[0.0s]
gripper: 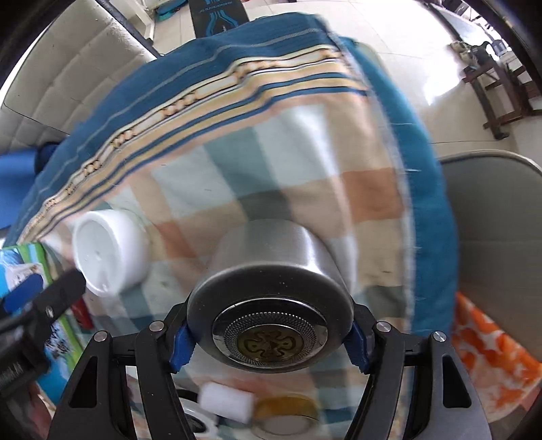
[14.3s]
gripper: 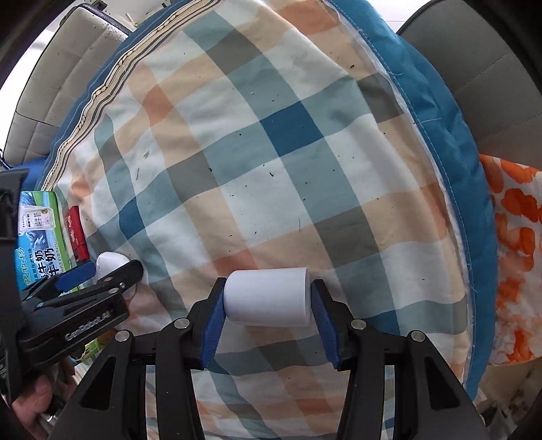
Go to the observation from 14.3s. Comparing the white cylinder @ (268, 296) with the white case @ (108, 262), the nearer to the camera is the white cylinder.
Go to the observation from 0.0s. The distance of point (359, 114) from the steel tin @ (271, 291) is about 123 millimeters.
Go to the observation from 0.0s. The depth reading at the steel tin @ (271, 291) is 69 millimeters.
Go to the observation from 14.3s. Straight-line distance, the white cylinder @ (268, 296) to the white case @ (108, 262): 156 millimeters.
